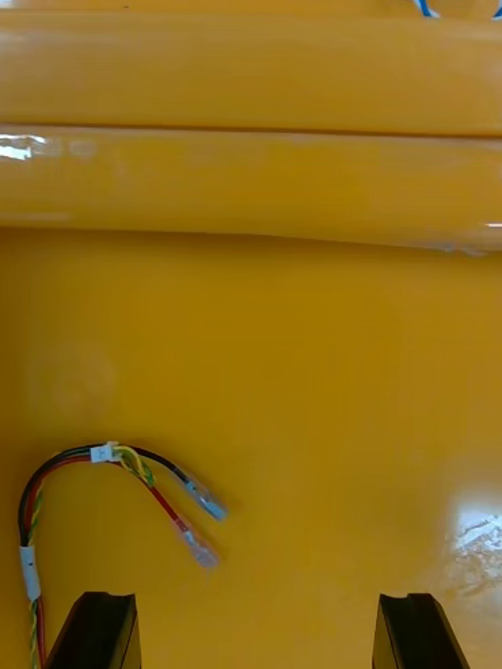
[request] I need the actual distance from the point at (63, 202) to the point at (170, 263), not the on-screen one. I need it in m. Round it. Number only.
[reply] 0.07
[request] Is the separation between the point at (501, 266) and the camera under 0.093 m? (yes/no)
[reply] No.
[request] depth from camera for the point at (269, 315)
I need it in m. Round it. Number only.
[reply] 0.16
